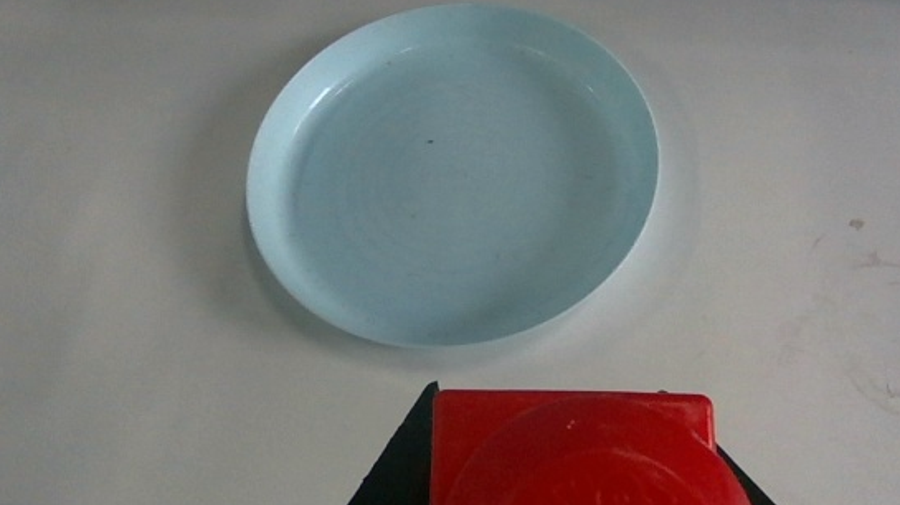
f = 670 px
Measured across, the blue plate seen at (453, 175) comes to 7 inches.
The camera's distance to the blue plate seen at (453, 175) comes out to 12 inches.
